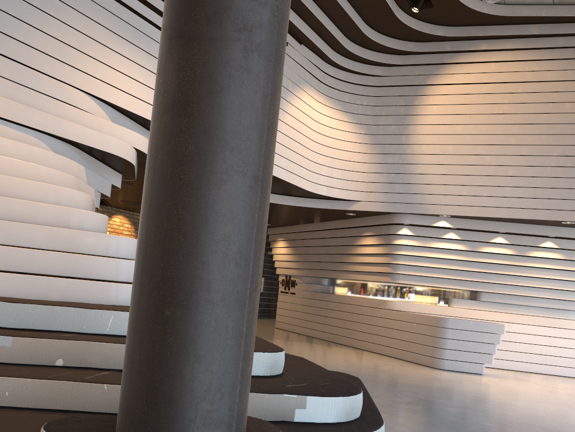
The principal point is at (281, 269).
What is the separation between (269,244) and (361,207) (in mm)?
5197

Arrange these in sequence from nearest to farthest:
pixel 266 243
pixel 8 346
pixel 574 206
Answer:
1. pixel 8 346
2. pixel 574 206
3. pixel 266 243

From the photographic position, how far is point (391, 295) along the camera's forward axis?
10232mm

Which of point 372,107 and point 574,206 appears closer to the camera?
point 574,206

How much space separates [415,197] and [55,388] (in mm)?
7465

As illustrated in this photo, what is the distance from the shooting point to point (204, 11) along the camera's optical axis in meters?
1.32

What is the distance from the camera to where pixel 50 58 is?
4568 millimetres

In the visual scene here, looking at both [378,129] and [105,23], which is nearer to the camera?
[105,23]

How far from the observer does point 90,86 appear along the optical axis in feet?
16.2

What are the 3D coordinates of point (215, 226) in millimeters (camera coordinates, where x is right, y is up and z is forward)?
(-175, 113, 1316)

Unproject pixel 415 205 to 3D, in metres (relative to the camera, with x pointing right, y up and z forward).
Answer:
(2.41, 1.15, 8.90)

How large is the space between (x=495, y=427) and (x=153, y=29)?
5593 millimetres

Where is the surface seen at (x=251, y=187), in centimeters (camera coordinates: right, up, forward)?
(-8, 23, 137)

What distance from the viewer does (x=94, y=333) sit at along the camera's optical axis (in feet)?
10.6

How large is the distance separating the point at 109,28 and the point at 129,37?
0.84 feet

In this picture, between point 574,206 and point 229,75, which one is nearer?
point 229,75

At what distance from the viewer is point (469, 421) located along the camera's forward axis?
16.6 feet

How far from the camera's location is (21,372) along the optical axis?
277 centimetres

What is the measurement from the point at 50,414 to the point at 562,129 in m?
8.68

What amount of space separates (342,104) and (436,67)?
5.84 ft

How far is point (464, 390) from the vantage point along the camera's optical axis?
683 cm

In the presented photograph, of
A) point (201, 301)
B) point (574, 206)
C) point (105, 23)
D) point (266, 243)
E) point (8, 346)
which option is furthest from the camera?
point (266, 243)

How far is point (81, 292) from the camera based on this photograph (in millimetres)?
3514
